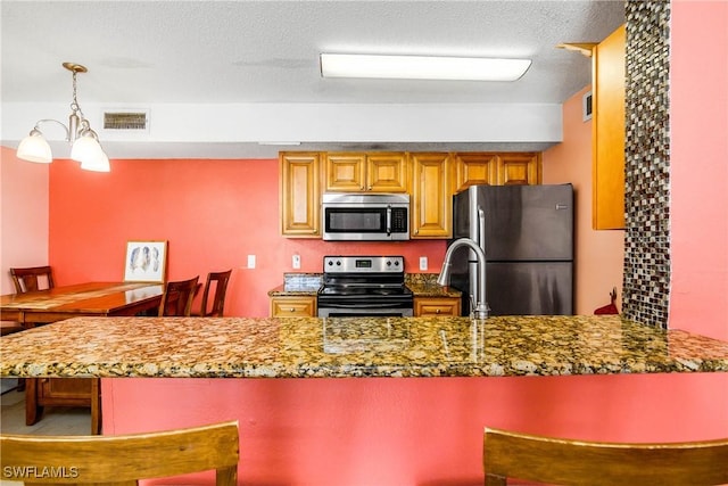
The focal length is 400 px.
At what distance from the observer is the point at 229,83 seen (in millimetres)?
2697

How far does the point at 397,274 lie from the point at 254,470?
2.70 m

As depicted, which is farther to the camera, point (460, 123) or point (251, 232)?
point (251, 232)

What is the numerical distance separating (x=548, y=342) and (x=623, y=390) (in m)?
0.29

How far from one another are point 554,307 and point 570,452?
2443mm

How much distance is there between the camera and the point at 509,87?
2.76m

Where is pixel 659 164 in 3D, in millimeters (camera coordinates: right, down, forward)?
(873, -232, 1175)

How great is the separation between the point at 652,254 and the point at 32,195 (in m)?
4.78

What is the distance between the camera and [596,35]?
6.84 ft

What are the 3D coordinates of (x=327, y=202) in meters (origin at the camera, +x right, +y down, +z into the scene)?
(-0.31, -0.35, 3.36)

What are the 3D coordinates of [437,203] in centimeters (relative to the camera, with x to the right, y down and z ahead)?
(64, -35, 345)

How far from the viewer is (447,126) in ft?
10.2

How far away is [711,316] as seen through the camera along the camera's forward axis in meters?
1.14

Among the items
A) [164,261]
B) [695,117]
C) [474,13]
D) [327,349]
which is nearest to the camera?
[327,349]

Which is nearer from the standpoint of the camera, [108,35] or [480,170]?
[108,35]

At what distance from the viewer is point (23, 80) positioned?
2.65 metres

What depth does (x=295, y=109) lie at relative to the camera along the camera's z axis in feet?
10.2

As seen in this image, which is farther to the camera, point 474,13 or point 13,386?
point 13,386

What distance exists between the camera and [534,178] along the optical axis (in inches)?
134

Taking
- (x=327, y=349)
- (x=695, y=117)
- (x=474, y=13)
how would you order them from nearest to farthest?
(x=327, y=349) < (x=695, y=117) < (x=474, y=13)

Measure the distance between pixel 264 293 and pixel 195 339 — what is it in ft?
9.48

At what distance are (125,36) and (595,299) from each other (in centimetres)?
318

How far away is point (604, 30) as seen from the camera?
2029 mm
